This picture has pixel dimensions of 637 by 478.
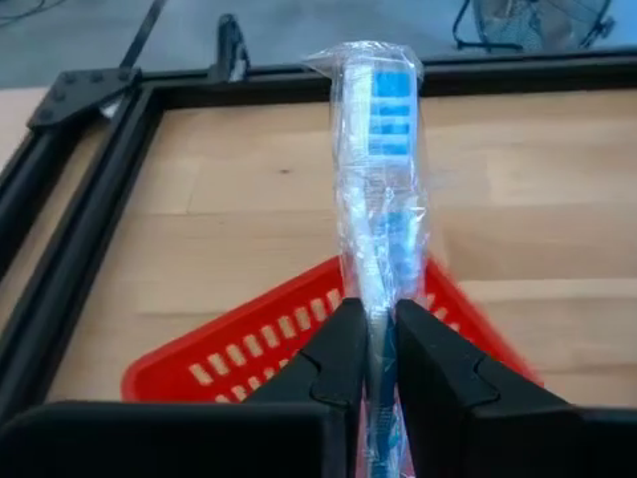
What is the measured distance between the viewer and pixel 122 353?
0.21 m

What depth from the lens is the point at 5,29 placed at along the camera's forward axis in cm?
222.7

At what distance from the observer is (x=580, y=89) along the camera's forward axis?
0.28 meters

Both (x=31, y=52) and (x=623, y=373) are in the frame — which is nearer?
(x=623, y=373)

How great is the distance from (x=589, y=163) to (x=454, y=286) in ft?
0.53

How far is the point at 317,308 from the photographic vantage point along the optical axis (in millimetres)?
160

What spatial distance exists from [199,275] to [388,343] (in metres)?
0.15

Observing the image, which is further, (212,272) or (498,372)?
(212,272)

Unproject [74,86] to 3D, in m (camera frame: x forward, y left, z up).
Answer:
(0.307, 0.170, 0.107)

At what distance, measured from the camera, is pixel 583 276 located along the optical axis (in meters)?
0.20

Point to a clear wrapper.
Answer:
(380,158)

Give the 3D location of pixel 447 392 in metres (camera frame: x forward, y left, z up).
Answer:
(0.063, -0.019, -0.023)

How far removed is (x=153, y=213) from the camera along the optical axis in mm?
259

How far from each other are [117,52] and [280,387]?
2.31 metres

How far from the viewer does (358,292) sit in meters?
0.11

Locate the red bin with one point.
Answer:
(239, 359)

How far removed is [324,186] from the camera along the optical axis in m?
0.26

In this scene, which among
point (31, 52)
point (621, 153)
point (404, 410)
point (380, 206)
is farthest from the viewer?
point (31, 52)

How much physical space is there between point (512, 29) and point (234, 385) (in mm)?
1911
